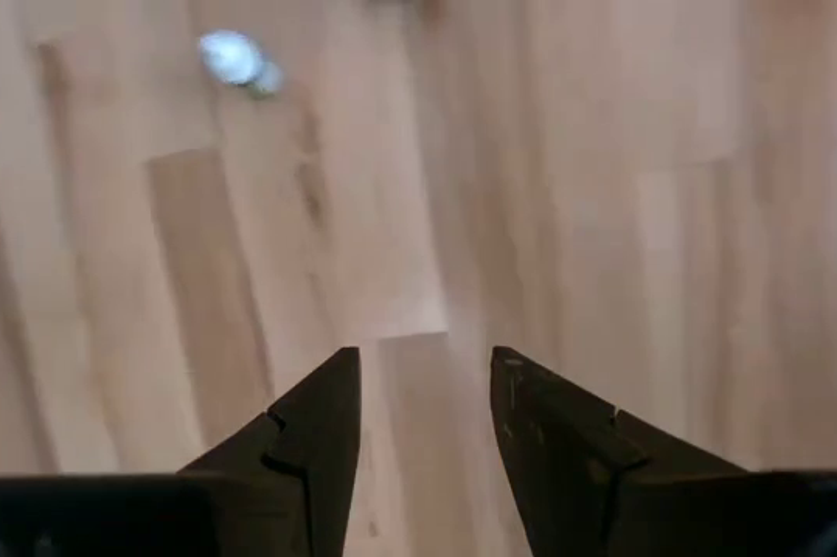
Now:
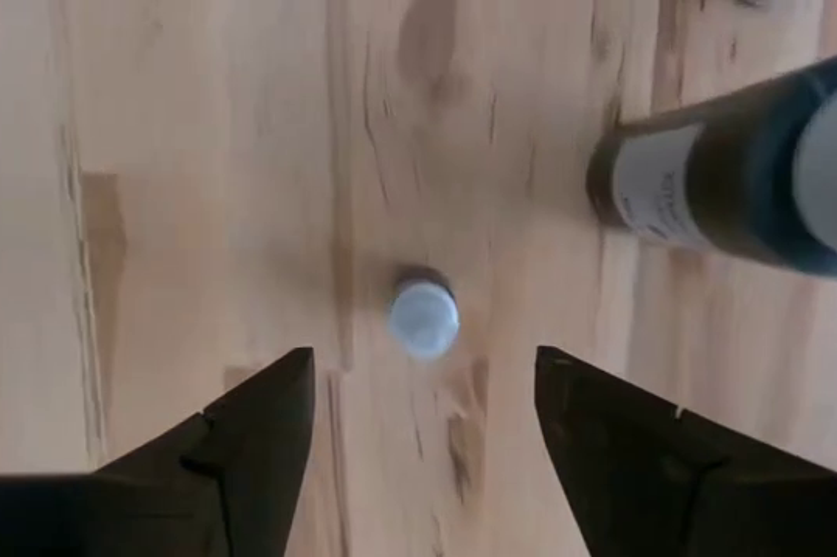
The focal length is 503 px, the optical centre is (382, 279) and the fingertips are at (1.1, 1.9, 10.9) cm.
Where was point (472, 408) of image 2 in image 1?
[313, 156]
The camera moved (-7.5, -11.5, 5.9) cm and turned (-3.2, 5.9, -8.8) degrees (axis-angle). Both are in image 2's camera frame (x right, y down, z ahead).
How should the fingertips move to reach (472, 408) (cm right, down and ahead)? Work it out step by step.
Match in image 1: (313, 156)
Lens distortion: small
Without the rotation = (313, 156) rotated by (3.2, -5.9, 8.8) degrees = (281, 110)
Shift in y = 110 - 408 = -298 px
Pixels from centre = 110 - 279 = -169 px
Depth = (focal length × move down - pixels from centre × move ahead) / shift = (503 × (-11.5) - (-169) × 5.9) / (-298) = (-5784.5 - (-997.1)) / (-298) = -4787.4 / (-298) = 16.1 cm
Right of the camera = (x - centre x) × depth / focal length = (472 - 382) × 16.1 / 503 = 2.9 cm
Down from the camera = (y - centre y) × depth / focal length = (408 - 279) × 16.1 / 503 = 4.1 cm
From the fingertips = (right, down, depth) - fingertips = (2.9, 4.1, 16.1) - (1.1, 1.9, 10.9) = (1.8, 2.2, 5.2) cm
Would closing now pinch that exact spot? no
